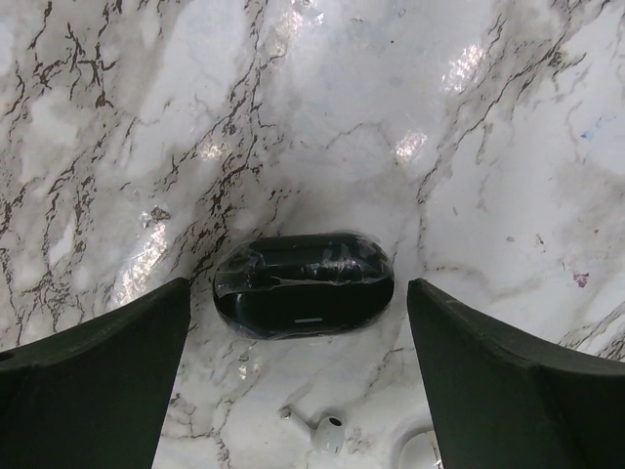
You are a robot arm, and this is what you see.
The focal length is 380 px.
the point at (522, 337) depth value (inches): 3.5
point-to-point distance the point at (357, 314)–the point at (43, 152) (inches): 4.9
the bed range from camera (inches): Can't see any bed.
closed black charging case (x, y): (305, 284)
